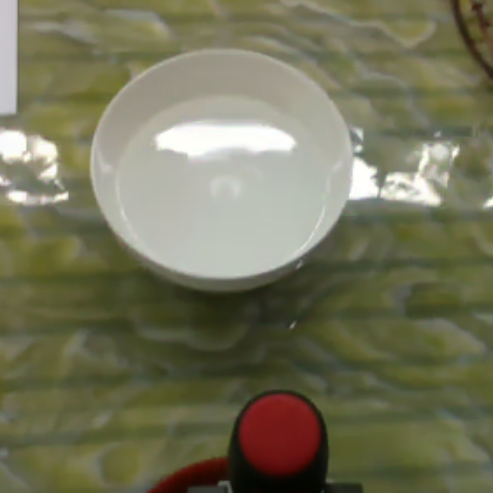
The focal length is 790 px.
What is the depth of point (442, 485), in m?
0.561
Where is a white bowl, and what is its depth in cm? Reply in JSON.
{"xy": [221, 150], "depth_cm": 62.1}
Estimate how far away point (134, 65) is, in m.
0.671
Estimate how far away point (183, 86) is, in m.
0.598
